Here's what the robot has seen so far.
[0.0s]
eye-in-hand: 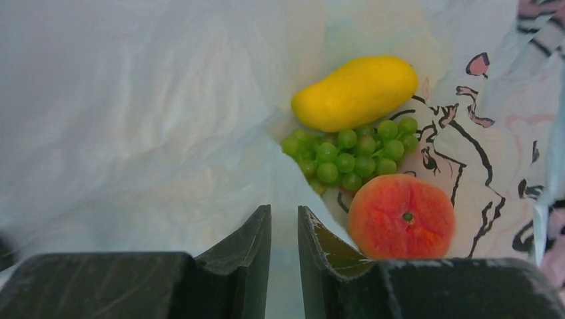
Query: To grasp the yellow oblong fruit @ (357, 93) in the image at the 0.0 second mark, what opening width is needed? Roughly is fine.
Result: Around 7 cm
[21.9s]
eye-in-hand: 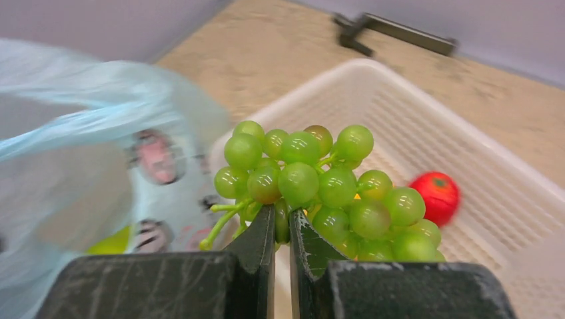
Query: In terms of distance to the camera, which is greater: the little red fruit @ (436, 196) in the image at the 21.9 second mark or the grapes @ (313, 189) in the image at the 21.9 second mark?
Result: The little red fruit
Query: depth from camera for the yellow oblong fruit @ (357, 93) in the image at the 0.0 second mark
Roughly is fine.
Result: Around 27 cm
